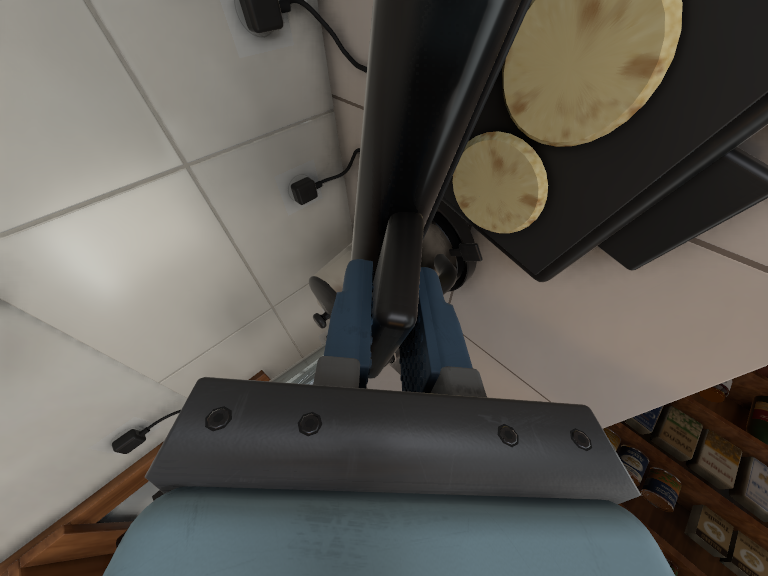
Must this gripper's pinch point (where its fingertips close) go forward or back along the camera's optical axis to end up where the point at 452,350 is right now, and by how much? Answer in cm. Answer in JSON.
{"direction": "back", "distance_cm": 4.5}

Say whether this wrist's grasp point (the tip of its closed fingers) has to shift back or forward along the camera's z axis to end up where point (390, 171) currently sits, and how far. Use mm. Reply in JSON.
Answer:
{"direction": "back", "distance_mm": 40}

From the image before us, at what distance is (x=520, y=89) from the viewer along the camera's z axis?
208 millimetres

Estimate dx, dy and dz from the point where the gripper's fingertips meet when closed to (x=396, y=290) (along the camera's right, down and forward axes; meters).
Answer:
(0.003, -0.003, -0.041)

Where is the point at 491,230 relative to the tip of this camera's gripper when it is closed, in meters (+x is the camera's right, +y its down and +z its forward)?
(0.113, -0.065, 0.168)

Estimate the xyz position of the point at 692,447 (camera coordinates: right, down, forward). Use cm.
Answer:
(100.4, 51.9, 91.8)

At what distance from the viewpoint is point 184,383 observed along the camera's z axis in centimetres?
57.3

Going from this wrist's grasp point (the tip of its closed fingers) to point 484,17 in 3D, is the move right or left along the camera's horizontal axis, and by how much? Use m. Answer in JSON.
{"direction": "right", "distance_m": 0.019}

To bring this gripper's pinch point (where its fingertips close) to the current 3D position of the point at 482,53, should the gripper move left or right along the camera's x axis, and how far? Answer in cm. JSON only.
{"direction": "right", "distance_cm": 2.1}

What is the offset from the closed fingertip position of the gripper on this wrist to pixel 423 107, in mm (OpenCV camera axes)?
(9, -50, -59)

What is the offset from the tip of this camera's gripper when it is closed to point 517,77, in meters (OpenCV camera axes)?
(0.096, -0.156, 0.073)

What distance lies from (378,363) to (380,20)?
0.387 feet

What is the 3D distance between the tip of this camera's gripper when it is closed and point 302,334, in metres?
0.685

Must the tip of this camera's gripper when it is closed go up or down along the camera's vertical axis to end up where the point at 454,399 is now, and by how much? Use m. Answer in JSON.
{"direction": "down", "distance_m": 0.023}

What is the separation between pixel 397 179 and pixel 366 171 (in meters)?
0.013

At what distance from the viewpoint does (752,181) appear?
16.8 cm

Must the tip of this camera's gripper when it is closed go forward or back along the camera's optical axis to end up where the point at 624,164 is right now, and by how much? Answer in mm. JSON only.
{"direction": "forward", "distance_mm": 67}

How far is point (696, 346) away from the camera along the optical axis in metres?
0.272

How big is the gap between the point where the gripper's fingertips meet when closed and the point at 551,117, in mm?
188

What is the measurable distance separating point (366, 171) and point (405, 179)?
0.015 m
